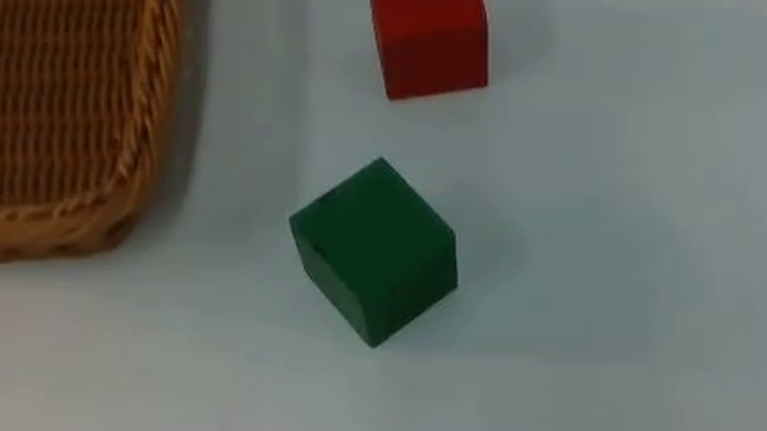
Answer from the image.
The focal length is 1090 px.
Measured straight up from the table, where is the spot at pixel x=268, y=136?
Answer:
Its height is 0.0 cm.
